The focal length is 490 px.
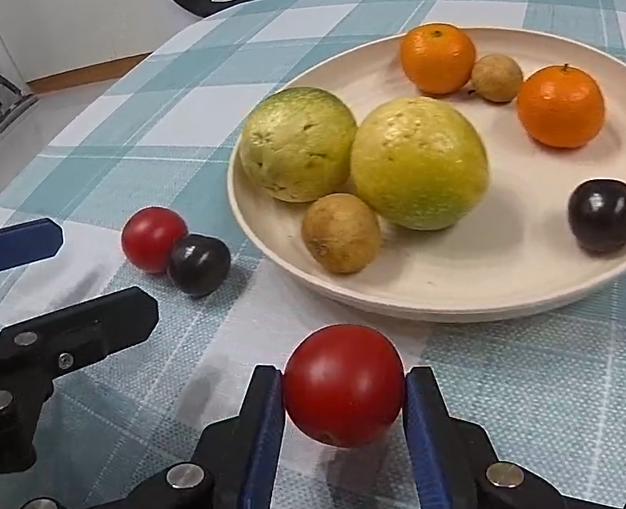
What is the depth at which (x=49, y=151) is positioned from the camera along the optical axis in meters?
0.362

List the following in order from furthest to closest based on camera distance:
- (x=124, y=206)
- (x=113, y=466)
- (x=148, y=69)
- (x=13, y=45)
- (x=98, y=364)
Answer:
(x=13, y=45) > (x=148, y=69) > (x=124, y=206) > (x=98, y=364) > (x=113, y=466)

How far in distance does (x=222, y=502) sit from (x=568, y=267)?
138 millimetres

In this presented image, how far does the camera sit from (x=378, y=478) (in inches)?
5.10

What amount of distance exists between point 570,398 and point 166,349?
14.6cm

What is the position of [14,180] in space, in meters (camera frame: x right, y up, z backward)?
(-0.245, 0.061, -0.347)

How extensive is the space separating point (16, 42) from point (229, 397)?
7.905 ft

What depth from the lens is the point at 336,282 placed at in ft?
0.574

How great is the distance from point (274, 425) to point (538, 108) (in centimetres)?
16.5

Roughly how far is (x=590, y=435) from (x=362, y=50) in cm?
22.5

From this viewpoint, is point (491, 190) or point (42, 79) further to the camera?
point (42, 79)

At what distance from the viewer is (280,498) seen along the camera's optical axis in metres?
0.132

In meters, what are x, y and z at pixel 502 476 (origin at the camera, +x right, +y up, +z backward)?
(0.031, -0.037, -0.072)

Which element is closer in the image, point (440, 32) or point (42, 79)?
point (440, 32)

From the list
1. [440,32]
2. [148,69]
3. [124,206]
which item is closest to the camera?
[440,32]

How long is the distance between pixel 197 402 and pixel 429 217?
103 mm

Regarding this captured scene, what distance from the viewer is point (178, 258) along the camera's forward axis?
0.188m

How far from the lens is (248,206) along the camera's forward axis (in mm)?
193

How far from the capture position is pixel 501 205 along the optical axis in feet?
0.605

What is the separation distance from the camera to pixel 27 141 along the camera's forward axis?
5.628 feet

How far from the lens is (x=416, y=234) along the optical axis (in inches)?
7.29

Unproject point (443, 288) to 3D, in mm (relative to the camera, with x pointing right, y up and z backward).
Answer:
(45, -12, -165)

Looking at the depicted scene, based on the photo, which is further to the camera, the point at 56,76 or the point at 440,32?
the point at 56,76
